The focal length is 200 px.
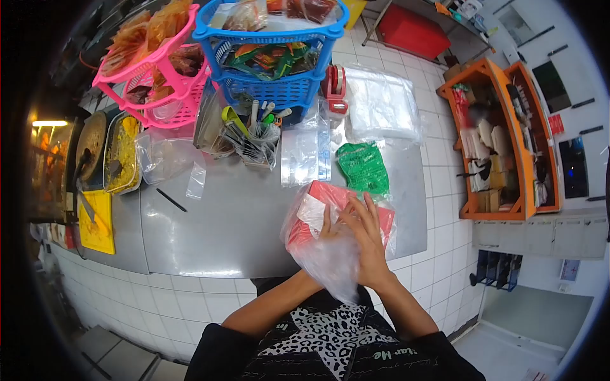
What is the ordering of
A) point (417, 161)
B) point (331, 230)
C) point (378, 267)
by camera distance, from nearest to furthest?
point (378, 267) < point (331, 230) < point (417, 161)

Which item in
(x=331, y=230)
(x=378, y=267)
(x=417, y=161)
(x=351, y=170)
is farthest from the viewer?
(x=417, y=161)

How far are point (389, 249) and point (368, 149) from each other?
0.34 meters

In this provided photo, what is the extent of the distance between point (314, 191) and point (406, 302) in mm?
310

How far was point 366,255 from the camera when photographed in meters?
0.31

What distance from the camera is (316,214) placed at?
0.41 m

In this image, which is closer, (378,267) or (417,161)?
(378,267)

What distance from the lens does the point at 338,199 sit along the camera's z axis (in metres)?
0.42

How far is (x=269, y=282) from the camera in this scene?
0.55 metres

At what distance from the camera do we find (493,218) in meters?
1.43

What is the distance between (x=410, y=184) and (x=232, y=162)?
1.882 feet

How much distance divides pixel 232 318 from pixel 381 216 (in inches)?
16.23

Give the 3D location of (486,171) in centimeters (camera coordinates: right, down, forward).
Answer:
(167.9, -18.9, 152.8)

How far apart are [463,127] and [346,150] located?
69.38 inches

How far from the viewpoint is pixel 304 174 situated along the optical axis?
52.8 cm

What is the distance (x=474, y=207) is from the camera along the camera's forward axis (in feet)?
5.12

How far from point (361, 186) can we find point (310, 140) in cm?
20.4

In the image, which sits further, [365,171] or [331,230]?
[365,171]

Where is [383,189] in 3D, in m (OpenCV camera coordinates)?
(0.176, 0.002, 0.584)

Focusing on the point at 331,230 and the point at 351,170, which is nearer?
the point at 331,230

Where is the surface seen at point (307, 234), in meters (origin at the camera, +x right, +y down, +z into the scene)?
(-0.042, 0.099, 0.412)

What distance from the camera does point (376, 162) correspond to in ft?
1.93

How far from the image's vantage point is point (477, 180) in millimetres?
1500
